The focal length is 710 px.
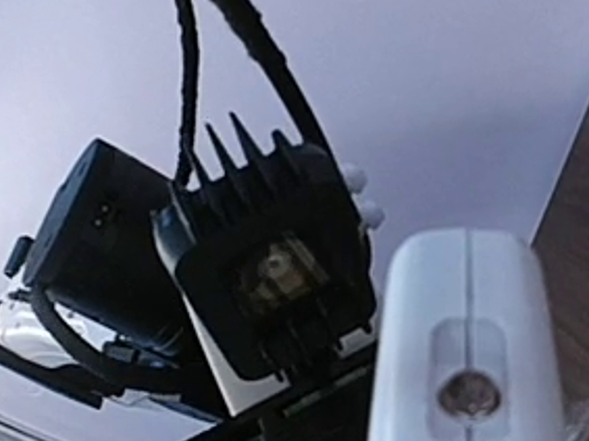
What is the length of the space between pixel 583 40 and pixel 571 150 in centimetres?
14.0

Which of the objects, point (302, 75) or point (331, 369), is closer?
point (331, 369)

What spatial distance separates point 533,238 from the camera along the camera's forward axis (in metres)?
0.729

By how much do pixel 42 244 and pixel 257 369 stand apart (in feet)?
0.362

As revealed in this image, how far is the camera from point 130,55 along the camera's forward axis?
771 millimetres

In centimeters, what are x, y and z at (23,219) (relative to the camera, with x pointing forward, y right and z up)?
(80.5, -32.4, 0.2)

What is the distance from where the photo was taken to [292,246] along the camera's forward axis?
5.23 inches

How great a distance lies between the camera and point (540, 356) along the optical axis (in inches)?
2.86

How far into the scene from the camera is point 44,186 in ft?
2.618

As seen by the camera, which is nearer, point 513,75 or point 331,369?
point 331,369

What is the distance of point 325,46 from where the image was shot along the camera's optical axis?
0.757 metres

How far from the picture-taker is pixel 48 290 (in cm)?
21.7

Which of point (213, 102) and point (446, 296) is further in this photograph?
point (213, 102)

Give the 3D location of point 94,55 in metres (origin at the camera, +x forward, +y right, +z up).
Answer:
(0.773, -0.232, 0.184)

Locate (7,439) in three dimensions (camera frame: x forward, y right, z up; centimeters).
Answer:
(84.2, -38.2, -27.5)

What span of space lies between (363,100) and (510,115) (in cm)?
16.7

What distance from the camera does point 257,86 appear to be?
76.3 centimetres

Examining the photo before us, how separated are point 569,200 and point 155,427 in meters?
0.553

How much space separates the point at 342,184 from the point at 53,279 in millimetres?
125

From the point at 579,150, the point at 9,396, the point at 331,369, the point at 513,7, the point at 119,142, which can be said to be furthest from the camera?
the point at 9,396

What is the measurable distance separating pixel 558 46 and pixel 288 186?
0.711 metres

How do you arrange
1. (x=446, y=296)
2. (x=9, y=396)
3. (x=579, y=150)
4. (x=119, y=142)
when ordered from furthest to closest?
(x=9, y=396) > (x=119, y=142) > (x=579, y=150) > (x=446, y=296)

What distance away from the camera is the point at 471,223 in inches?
30.74
